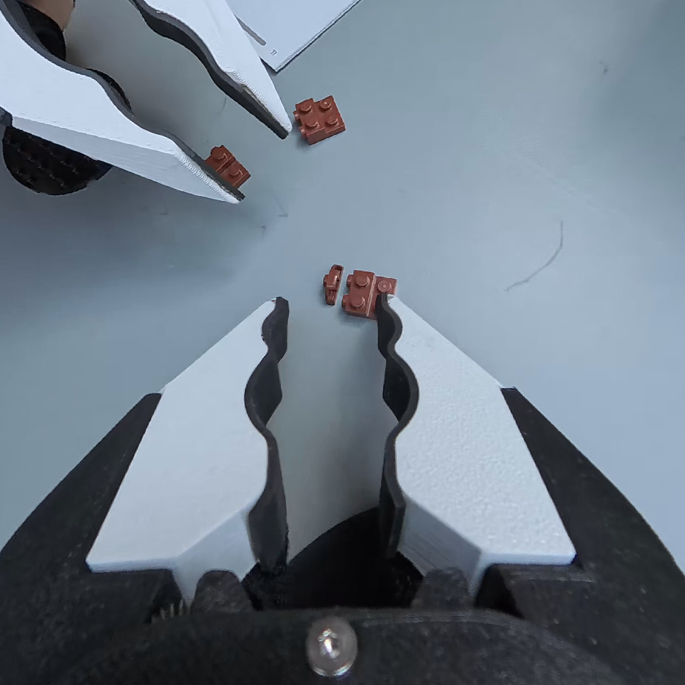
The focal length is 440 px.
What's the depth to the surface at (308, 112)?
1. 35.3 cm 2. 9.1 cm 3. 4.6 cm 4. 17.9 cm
4
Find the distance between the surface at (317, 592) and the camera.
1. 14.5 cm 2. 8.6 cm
1
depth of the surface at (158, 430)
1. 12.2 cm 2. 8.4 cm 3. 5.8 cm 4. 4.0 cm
2
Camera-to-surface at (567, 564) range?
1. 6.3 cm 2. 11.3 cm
1
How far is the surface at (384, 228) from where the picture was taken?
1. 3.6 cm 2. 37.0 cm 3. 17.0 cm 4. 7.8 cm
3
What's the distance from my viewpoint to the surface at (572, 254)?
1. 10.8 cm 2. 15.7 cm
2
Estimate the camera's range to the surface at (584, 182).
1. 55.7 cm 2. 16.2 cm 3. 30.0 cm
2
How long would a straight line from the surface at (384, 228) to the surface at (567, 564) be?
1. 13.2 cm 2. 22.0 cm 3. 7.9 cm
1
